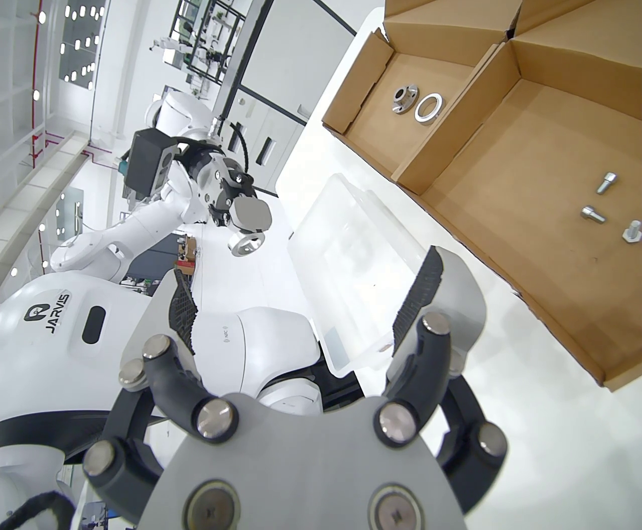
**Question:** Looking at this photo, what's the depth of the point at (126, 83)? Measure in feet. Use a full sentence.
**Answer:** Relative to the camera, the point at (126, 83) sits at a depth of 13.5 feet.

**Question:** Compare the depth of the point at (56, 47) and the point at (276, 149). Which is farther? Use a full sentence.
**Answer:** Ranking the point at (56, 47) and the point at (276, 149) by depth, the farther comes out as the point at (56, 47).

**Question:** I'm checking: the point at (323, 382) further than 0.95 feet from the camera?
**Answer:** yep

**Question:** Report the depth value at the point at (80, 58). Measure in feet. Tell me briefly.
**Answer:** The scene depth at the point at (80, 58) is 12.2 feet.

**Question:** what's the real distance the point at (323, 382) to the point at (80, 58)
Measure in feet. Use a full sentence.
**Answer:** The distance from the point at (323, 382) to the point at (80, 58) is 22.7 feet.

